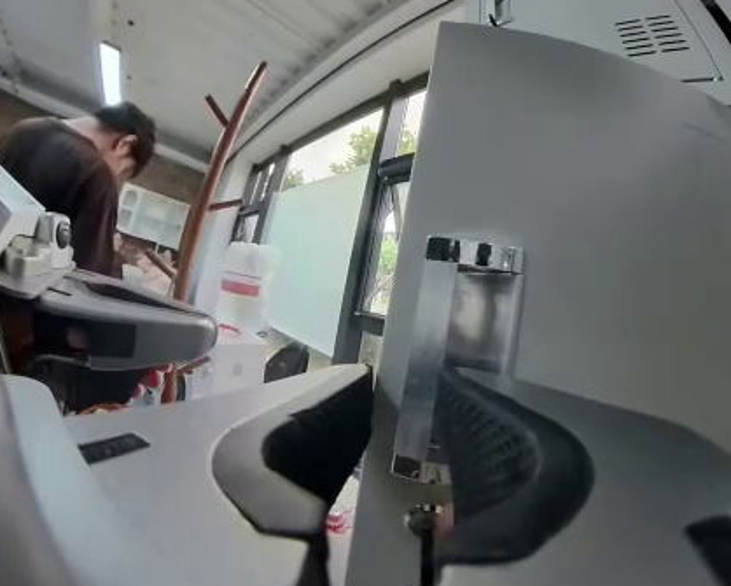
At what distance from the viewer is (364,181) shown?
5.420ft

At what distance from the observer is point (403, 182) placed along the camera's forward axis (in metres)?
1.396

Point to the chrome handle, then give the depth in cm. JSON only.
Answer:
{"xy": [459, 310], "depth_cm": 10.7}

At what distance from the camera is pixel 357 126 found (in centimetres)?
182.4

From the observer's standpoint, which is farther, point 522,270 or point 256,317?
point 256,317

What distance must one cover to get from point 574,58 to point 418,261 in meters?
0.150

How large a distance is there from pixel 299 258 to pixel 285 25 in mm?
1828

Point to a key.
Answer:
(424, 539)

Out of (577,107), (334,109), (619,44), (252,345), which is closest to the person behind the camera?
(577,107)

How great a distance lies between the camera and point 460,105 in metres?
0.102

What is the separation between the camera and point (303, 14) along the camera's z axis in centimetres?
123.3

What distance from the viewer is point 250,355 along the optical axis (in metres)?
1.386

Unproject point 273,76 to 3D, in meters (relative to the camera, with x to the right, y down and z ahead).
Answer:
(-0.935, -1.938, 1.922)

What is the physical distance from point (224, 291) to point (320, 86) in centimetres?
166.1

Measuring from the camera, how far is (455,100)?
0.102 metres

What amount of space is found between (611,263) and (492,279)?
5.9 centimetres

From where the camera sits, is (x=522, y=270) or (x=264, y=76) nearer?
(x=522, y=270)

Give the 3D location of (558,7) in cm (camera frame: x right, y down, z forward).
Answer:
(22.7, -33.8, 15.1)

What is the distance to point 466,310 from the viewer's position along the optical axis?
0.107 meters
